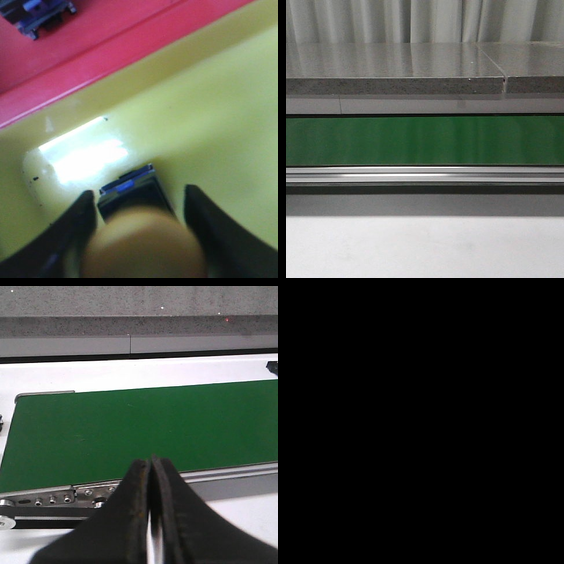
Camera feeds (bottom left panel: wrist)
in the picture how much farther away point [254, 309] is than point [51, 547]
about 19.6 inches
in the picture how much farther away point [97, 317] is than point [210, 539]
about 17.7 inches
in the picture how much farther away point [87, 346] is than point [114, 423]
about 7.7 inches
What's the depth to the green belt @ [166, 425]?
about 14.4 inches
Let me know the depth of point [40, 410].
about 14.9 inches
